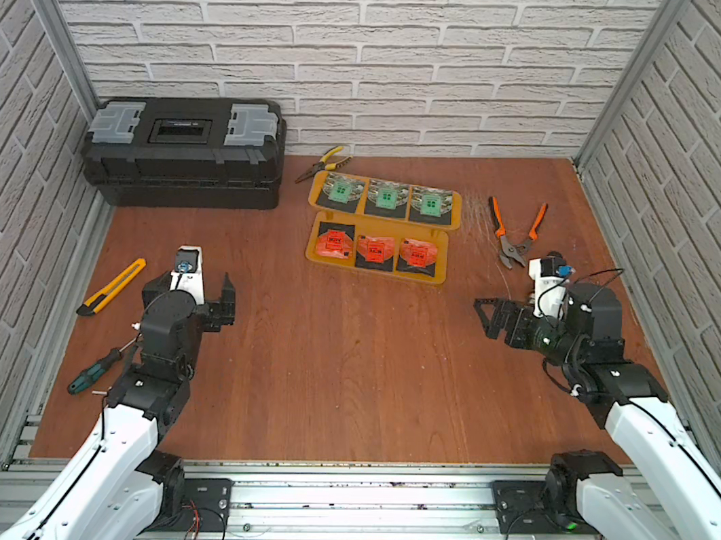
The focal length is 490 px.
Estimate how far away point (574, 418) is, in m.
0.846
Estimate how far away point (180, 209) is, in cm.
112.7
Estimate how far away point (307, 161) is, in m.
1.231
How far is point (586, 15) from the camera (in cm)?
98.0
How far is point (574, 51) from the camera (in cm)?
104.3
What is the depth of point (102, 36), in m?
1.014
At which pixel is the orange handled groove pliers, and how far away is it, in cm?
(510, 254), 104.4 cm
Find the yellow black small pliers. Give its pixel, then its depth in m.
(328, 161), 1.220 m
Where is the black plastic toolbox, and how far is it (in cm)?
(199, 152), 100.9 cm
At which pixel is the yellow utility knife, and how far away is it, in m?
(125, 279), 0.998 m
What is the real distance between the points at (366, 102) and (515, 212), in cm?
42.5
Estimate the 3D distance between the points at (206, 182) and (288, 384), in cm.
43.6
